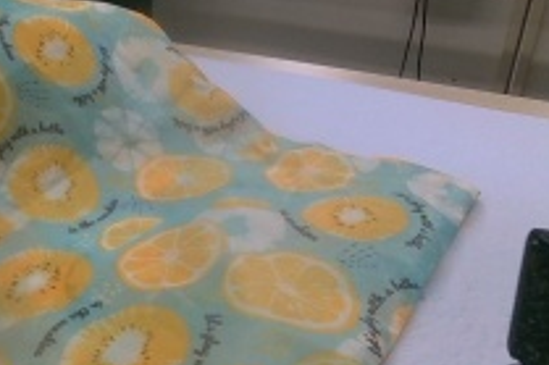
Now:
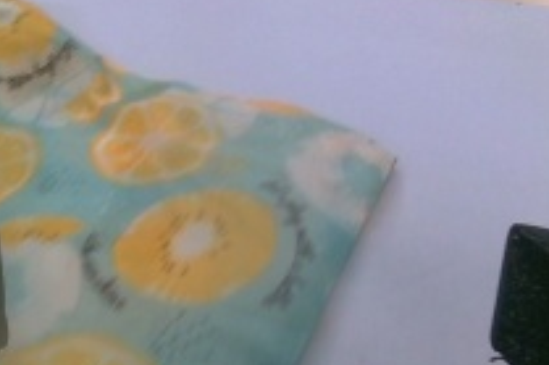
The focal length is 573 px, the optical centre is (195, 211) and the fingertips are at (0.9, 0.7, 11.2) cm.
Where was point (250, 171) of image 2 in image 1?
[382, 187]
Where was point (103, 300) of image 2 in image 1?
[301, 236]
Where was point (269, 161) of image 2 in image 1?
[394, 183]
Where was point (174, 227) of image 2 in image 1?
[337, 209]
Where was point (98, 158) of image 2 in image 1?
[270, 179]
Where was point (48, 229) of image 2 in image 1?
[251, 203]
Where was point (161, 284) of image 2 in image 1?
[338, 231]
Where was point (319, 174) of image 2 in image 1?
[430, 191]
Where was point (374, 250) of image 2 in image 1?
[469, 238]
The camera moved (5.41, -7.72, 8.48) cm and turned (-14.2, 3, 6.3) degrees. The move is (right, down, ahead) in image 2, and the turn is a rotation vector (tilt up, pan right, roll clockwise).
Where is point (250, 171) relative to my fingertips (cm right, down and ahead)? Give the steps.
In image 1: (382, 187)
Lens distortion: small
With the camera's turn undone = (382, 187) rotated by (14.2, -3, -6.3) degrees = (345, 22)
Disparity in y = 22 - 171 = -149 px
Pixels from centre = 22 - 211 = -189 px
Depth = (focal length × move down - pixels from centre × move ahead) / disparity = (573 × (-7.72) - (-189) × 8.48) / (-149) = (-4423.56 - (-1602.72)) / (-149) = -2820.84 / (-149) = 18.9 cm
Right of the camera = (x - centre x) × depth / focal length = (250 - 195) × 18.9 / 573 = 1.8 cm
Down from the camera = (y - centre y) × depth / focal length = (171 - 211) × 18.9 / 573 = -1.3 cm
Offset = (right, down, depth) - fingertips = (1.8, -1.3, 18.9) - (0.9, 0.7, 11.2) = (0.9, -2.0, 7.7) cm
If I closed now, would that point be between the fingertips? no
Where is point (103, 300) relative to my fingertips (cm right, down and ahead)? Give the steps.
In image 1: (301, 236)
Lens distortion: small
With the camera's turn undone = (301, 236) rotated by (14.2, -3, -6.3) degrees = (266, 83)
Disparity in y = 83 - 300 = -217 px
Pixels from centre = 83 - 211 = -128 px
Depth = (focal length × move down - pixels from centre × move ahead) / disparity = (573 × (-7.72) - (-128) × 8.48) / (-217) = (-4423.56 - (-1085.44)) / (-217) = -3338.12 / (-217) = 15.4 cm
Right of the camera = (x - centre x) × depth / focal length = (103 - 195) × 15.4 / 573 = -2.5 cm
Down from the camera = (y - centre y) × depth / focal length = (300 - 211) × 15.4 / 573 = 2.4 cm
Offset = (right, down, depth) - fingertips = (-2.5, 2.4, 15.4) - (0.9, 0.7, 11.2) = (-3.4, 1.7, 4.2) cm
If I closed now, would that point be between the fingertips? no
